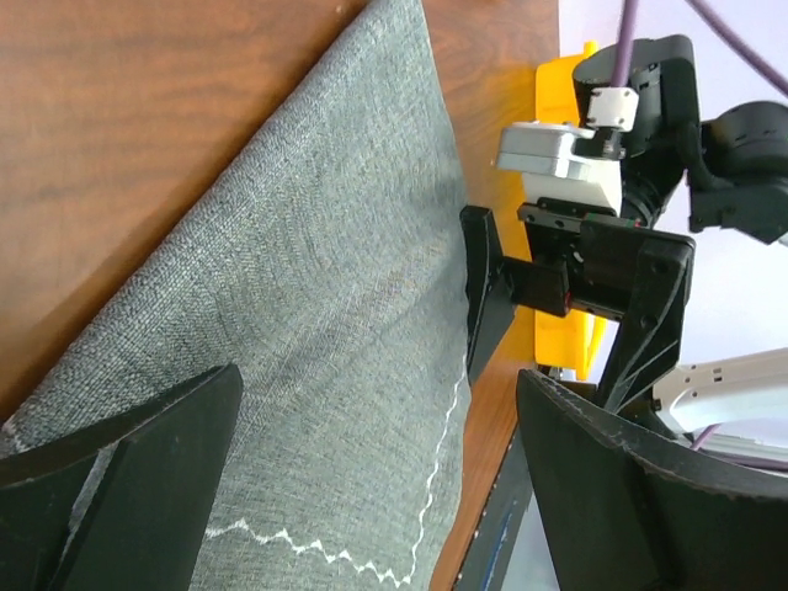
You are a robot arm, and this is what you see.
Q: how far sideways is the cloth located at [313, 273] from the tool tip
(Unit: millimeters) Reply in plain English.
A: The TCP must translate sideways to align with the cloth, by 25 millimeters left.
Q: How far must the end effector move forward until its tips are level with the cloth, in millimeters? Reply in plain English.
A: In the pointing direction, the distance still to close between the jaws and the cloth is 49 millimeters.
